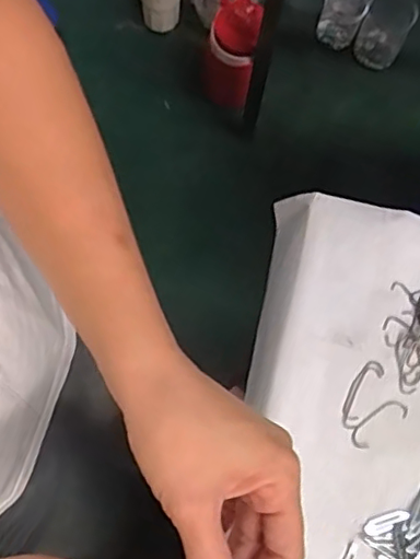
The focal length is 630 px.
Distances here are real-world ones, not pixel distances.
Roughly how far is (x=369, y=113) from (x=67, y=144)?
4.314ft

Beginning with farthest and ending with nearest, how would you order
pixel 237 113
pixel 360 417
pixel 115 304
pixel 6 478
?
1. pixel 237 113
2. pixel 360 417
3. pixel 6 478
4. pixel 115 304

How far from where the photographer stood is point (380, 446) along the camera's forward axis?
1.486 ft

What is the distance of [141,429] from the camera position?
0.264m

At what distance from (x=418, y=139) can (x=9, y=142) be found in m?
1.350

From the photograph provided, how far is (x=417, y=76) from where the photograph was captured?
58.50 inches

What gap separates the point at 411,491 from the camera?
0.445 meters

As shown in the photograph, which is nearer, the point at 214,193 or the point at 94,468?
the point at 94,468

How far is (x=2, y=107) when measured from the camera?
29.4 centimetres

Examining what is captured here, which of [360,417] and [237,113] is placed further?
[237,113]

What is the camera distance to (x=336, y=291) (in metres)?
0.471

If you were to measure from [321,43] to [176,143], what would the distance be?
0.394m

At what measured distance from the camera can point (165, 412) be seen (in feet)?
0.855

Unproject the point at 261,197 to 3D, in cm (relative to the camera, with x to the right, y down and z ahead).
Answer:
(11.9, -18.4, 148.4)

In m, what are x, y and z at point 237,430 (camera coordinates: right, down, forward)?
(0.012, 0.066, 0.266)

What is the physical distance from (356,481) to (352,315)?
4.80 inches

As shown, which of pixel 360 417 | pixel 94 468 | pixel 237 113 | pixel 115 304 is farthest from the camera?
pixel 237 113

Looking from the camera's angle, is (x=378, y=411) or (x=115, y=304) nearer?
(x=115, y=304)

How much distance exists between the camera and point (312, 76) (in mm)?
1492

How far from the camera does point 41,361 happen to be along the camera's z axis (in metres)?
0.410

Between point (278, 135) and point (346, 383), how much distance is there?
1063mm

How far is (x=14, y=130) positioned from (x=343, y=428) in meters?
0.306

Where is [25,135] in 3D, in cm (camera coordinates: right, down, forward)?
(-8.5, -6.5, 29.4)
